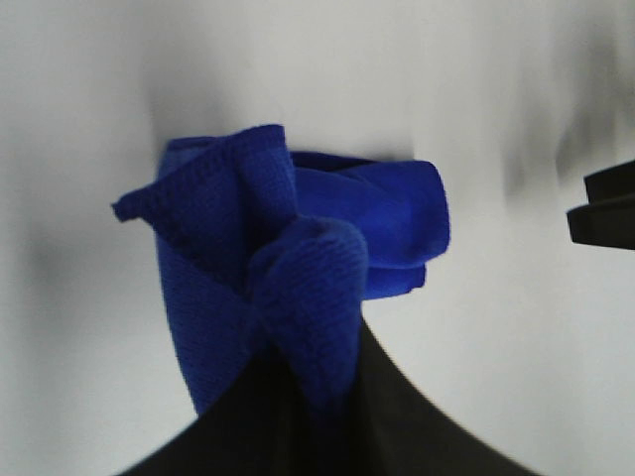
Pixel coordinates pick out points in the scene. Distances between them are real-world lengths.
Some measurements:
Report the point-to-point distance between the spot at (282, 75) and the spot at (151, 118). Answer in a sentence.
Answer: They're about 8.0 centimeters apart.
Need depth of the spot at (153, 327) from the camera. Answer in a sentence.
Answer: The depth is 26.5 centimeters.
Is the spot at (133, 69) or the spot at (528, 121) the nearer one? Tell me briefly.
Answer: The spot at (133, 69), I think.
